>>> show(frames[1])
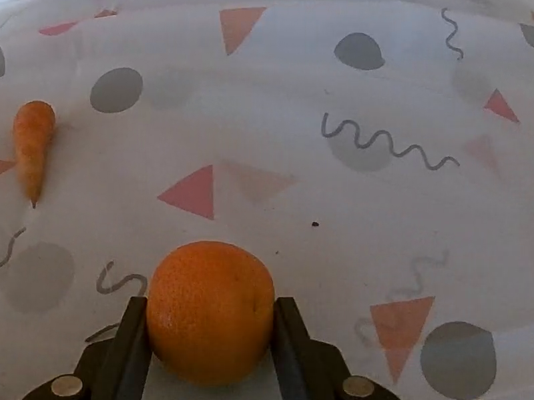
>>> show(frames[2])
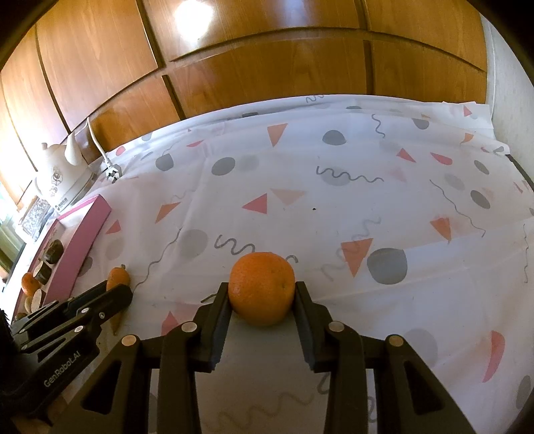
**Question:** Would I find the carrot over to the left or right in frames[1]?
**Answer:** left

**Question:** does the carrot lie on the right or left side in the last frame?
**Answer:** left

